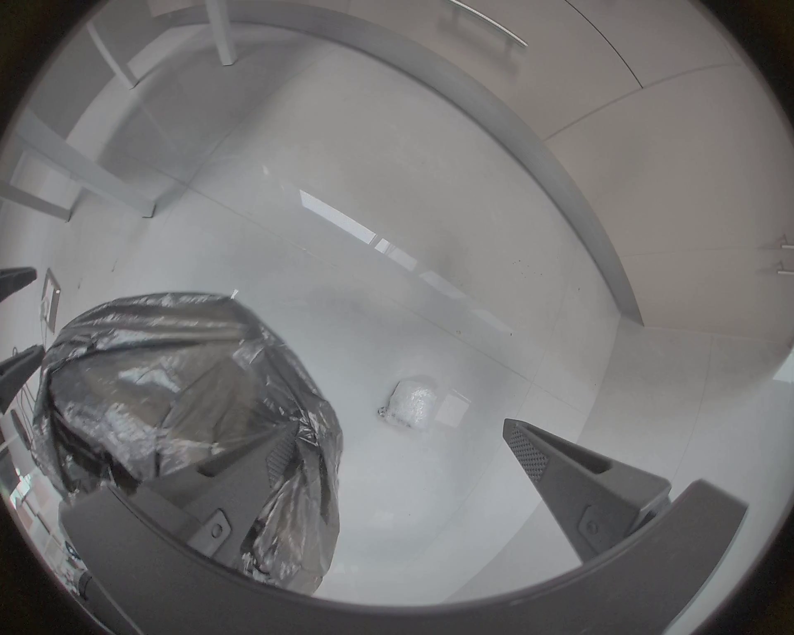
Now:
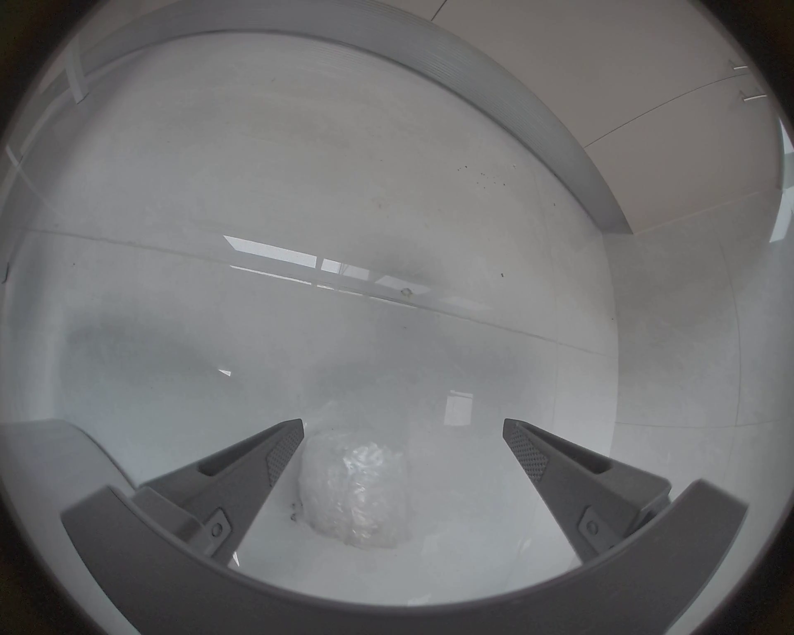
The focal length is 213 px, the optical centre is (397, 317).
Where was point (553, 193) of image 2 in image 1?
[582, 280]
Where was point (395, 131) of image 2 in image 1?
[485, 234]
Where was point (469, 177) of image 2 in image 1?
[517, 271]
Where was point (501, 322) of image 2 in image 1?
[499, 359]
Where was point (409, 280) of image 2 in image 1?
[462, 327]
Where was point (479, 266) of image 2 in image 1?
[499, 327]
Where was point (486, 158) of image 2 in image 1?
[536, 254]
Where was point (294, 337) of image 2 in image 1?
[409, 339]
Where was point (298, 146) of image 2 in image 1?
[433, 241]
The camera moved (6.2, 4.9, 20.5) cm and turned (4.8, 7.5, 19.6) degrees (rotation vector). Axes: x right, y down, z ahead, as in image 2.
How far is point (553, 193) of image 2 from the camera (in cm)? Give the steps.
In image 1: (582, 280)
Lens distortion: too large to triangulate
Estimated depth ≈ 36.9 cm
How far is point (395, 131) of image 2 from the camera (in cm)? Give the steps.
In image 1: (485, 234)
Lens distortion: too large to triangulate
Estimated depth ≈ 19.8 cm
